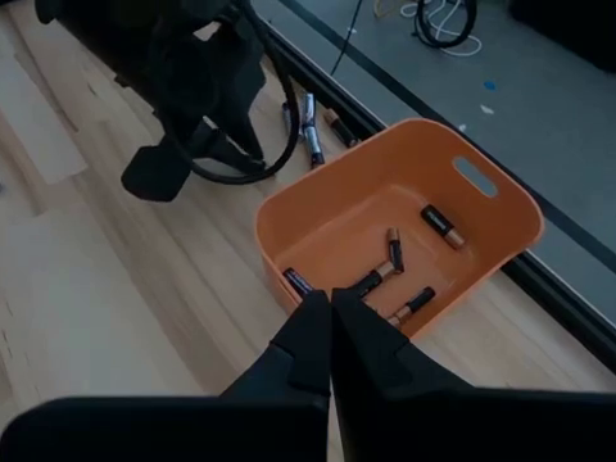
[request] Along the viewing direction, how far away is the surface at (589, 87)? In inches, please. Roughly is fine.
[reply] 77 inches
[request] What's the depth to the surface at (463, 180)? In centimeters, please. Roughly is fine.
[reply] 38 centimeters
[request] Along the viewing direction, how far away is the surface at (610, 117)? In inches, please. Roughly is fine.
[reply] 74 inches
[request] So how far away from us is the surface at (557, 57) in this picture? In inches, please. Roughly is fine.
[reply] 81 inches
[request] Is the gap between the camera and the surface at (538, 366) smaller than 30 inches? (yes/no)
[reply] Yes
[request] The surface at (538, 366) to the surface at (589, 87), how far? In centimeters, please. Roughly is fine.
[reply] 208 centimeters
